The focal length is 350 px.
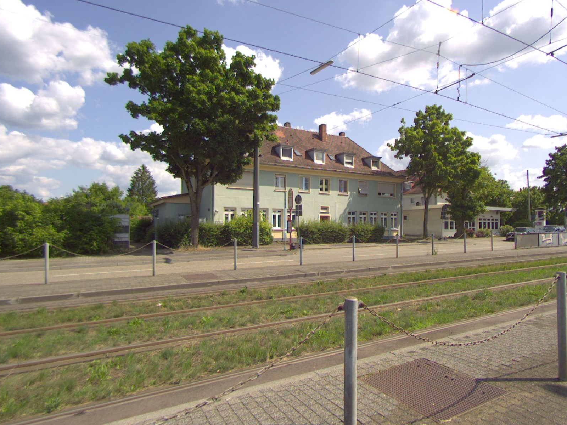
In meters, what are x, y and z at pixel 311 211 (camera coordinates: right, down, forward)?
(2.51, -0.10, 31.23)

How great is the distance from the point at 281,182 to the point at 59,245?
63.0 ft

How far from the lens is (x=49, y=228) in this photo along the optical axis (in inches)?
664

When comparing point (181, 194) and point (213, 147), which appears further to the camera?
point (181, 194)

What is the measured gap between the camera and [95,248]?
18166mm

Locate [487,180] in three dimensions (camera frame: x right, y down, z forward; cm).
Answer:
(2203, -330, 3686)

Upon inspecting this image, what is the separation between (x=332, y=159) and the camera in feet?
111

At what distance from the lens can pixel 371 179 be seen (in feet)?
114

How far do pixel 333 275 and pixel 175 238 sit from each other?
1471 centimetres

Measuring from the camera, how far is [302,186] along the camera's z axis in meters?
31.2

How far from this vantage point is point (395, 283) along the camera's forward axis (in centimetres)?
877

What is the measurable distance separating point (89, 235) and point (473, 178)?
34487 mm

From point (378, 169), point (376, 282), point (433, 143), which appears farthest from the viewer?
point (378, 169)

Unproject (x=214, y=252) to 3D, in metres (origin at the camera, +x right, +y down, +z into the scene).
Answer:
(-3.59, 2.01, 18.46)

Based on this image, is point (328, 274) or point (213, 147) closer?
point (328, 274)

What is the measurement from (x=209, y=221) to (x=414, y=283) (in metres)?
20.2

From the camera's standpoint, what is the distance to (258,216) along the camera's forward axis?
2490cm

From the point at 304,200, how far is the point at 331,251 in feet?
39.8

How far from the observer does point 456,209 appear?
37560 mm

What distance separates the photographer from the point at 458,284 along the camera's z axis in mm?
8494

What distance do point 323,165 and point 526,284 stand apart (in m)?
24.0

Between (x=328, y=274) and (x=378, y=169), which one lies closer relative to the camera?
(x=328, y=274)

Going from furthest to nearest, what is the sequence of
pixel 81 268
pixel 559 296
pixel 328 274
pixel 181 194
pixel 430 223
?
1. pixel 430 223
2. pixel 181 194
3. pixel 81 268
4. pixel 328 274
5. pixel 559 296
